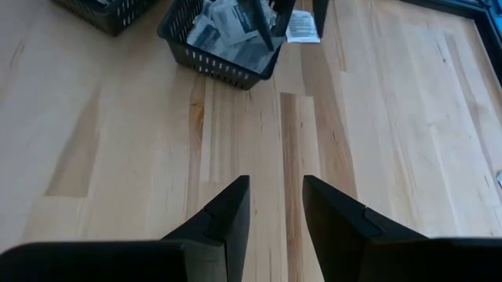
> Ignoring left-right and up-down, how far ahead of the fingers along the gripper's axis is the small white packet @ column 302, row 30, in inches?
About 11.3 inches, forward only.
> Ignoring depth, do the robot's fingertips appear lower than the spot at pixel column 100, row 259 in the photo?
No.
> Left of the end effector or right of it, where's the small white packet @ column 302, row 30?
Right, I think.
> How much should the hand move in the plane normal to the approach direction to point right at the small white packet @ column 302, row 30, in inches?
You'd move 2.1 inches to the right and 3.0 inches up.
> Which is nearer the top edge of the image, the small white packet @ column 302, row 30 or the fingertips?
The small white packet @ column 302, row 30 is closer to the top edge than the fingertips.
